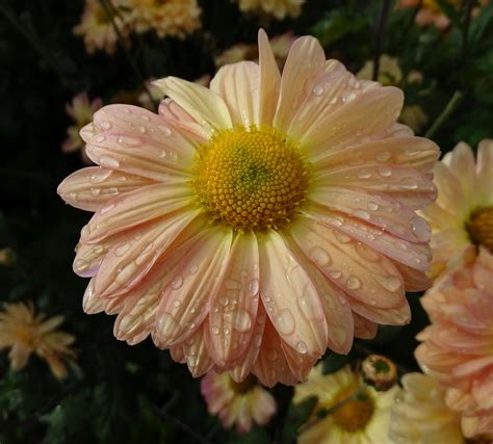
Grasp planning: width of the flower disc florets at <250, 178>? 1.9 centimetres
Before I do anything, I need to know how wide the peach chrysanthemum at <255, 215> is. 5.9 centimetres
Given the green stem at <444, 113> and the pale pink petal at <236, 301>, return the one closer to the camera. the pale pink petal
What's the camera depth reading for the flower disc florets at <250, 178>? 17.1 centimetres
